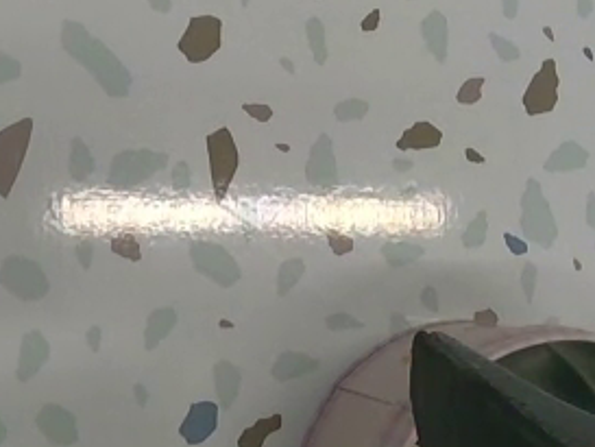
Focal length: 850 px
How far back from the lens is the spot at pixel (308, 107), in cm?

around 31.4 cm

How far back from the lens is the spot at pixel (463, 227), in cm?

around 33.2 cm

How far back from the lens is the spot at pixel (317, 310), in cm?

around 31.0 cm

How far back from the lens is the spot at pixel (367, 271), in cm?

around 31.7 cm

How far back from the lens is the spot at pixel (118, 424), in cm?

around 28.3 cm

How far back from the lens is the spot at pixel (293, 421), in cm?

around 30.4 cm

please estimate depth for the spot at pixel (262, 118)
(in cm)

around 30.7 cm

